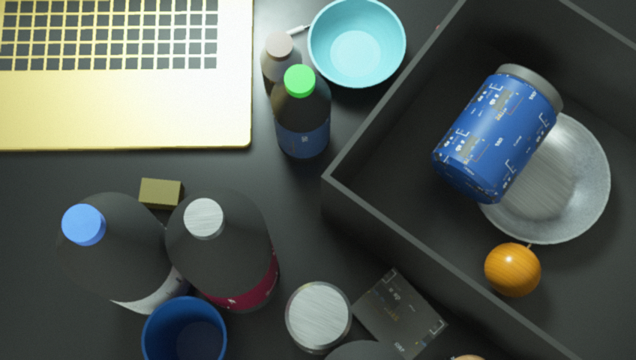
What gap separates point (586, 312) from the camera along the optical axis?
90.7 cm

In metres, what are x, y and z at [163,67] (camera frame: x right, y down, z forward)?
(-0.187, -0.136, 0.974)

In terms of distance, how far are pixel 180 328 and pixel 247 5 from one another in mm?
397

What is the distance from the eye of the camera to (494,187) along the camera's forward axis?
2.726 ft

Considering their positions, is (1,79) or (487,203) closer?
(487,203)

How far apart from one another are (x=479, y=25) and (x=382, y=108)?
241mm

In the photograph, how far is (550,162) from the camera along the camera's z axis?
948 mm

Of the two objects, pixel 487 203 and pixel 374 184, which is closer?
pixel 487 203

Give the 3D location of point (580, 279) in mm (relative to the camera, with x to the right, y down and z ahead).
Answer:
(298, 113, 917)

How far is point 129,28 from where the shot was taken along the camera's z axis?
38.90 inches

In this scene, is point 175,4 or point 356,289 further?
point 175,4

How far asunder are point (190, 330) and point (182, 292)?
0.214 feet

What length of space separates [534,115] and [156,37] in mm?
459

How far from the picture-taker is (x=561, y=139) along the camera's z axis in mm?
945

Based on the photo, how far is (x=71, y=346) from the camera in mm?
903

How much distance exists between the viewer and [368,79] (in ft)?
3.188

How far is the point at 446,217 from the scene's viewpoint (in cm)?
93.6
